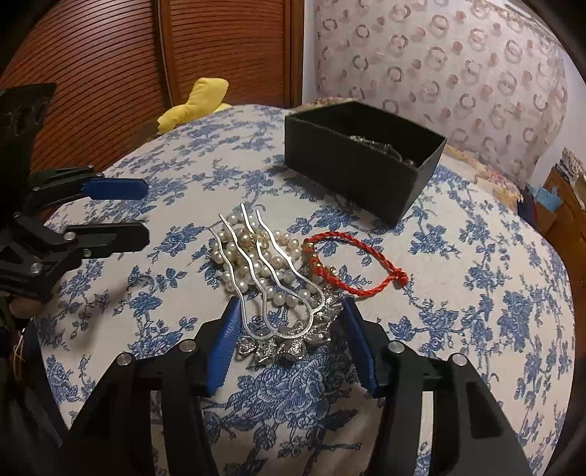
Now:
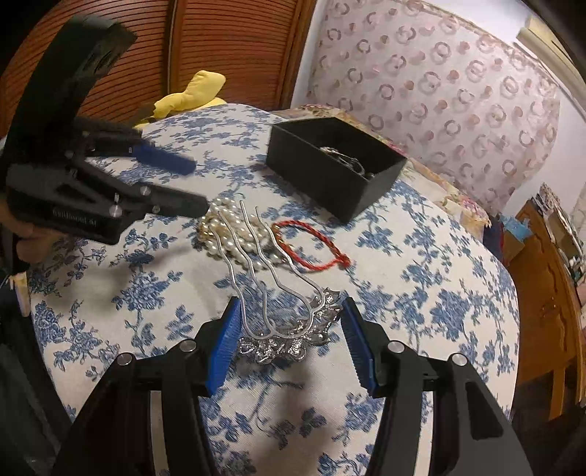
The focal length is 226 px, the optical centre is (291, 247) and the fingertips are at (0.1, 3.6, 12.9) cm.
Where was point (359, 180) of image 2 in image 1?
[403, 170]
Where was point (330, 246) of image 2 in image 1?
[380, 259]
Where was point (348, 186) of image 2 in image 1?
[389, 178]
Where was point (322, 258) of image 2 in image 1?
[373, 277]
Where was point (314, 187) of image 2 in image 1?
[347, 184]
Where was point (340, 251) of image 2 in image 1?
[392, 264]
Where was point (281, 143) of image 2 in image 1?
[298, 136]
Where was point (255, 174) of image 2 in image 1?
[274, 179]
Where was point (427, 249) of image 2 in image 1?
[483, 243]
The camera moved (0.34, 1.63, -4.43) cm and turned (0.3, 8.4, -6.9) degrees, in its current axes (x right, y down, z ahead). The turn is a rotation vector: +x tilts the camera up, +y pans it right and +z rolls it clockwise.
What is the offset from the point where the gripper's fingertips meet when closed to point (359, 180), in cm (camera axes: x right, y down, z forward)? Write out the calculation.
Match in image 1: (403, 170)
Lens distortion: too large to triangulate
Depth: about 18.8 cm
Right of the camera: about 6.0 cm
Down from the camera: about -5.9 cm
From the fingertips = (right, down, depth) - fingertips = (6.0, -5.9, 18.8) - (0.1, 3.6, 12.9) = (5.9, -9.5, 5.9) cm
Between the fingers? no
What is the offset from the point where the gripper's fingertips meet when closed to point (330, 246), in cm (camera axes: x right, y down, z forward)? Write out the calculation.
Match in image 1: (380, 259)
Lens distortion: small
Without the rotation = (380, 259) rotated by (-0.3, -8.4, 6.9) degrees = (342, 268)
Shift in y = 268 - 246 = 22 px
Pixels from centre = 268 - 247 = 21 px
Depth = (focal length * move down - pixels from centre * move ahead) / shift = (226 * 1.63 - 21 * (-4.43)) / 22 = (368.38 - (-93.03)) / 22 = 461.41 / 22 = 21.0 cm
Right of the camera = (x - centre x) * depth / focal length = (330 - 291) * 21.0 / 226 = 3.6 cm
Down from the camera = (y - centre y) * depth / focal length = (246 - 247) * 21.0 / 226 = -0.1 cm
From the fingertips = (right, down, depth) - fingertips = (3.6, -0.1, 21.0) - (0.1, 3.6, 12.9) = (3.5, -3.7, 8.1) cm
Between the fingers? no
